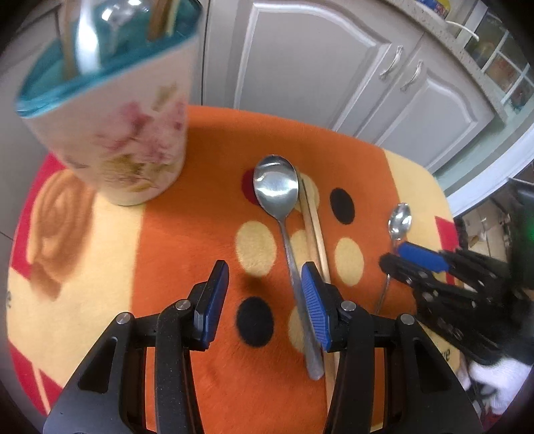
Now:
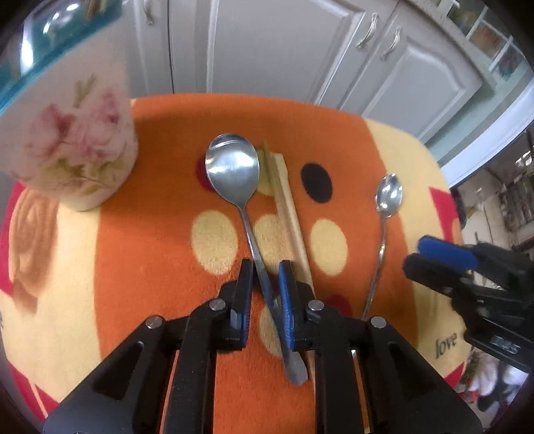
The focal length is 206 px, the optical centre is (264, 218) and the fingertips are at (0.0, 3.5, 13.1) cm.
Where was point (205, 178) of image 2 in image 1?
[251, 191]
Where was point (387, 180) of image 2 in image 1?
[401, 208]
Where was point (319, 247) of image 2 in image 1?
[341, 261]
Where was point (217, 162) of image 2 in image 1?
[264, 179]
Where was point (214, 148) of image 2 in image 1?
[263, 167]
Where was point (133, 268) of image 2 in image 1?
[176, 265]
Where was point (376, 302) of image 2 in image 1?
[384, 310]
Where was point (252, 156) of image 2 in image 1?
[293, 177]
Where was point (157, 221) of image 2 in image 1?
[202, 225]
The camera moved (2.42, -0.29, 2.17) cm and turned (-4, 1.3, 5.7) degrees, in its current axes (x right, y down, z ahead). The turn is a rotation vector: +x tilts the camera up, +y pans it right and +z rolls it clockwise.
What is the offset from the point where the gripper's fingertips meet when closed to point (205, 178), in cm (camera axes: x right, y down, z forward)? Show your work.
Match in image 1: (251, 191)
Lens distortion: small
Corrected for the turn = (251, 191) rotated by (4, -1.3, -5.7) degrees = (243, 178)
Disparity in x = 243 - 205 = 38 px
Pixels from centre = 243 - 264 = -21 px
Depth = (focal length · move right - pixels from centre · move ahead) / disparity = (206 · 2.42 - (-21) · 2.17) / 38 = (498.52 - (-45.57)) / 38 = 544.09 / 38 = 14.3 cm
Right of the camera ≈ -4.2 cm
Down from the camera ≈ -2.9 cm
Offset = (right, down, depth) - fingertips = (-4.2, -2.9, 14.3) - (0.0, 3.5, 13.1) = (-4.2, -6.4, 1.2) cm
Between the fingers? no
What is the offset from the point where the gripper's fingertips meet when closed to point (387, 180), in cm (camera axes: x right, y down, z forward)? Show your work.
Match in image 1: (401, 208)
Lens distortion: too large to triangulate
Estimated depth ≈ 16.4 cm
Right of the camera ≈ 11.5 cm
Down from the camera ≈ -3.5 cm
Offset = (right, down, depth) - fingertips = (11.5, -3.5, 16.4) - (0.0, 3.5, 13.1) = (11.5, -7.0, 3.3) cm
Between the fingers? no
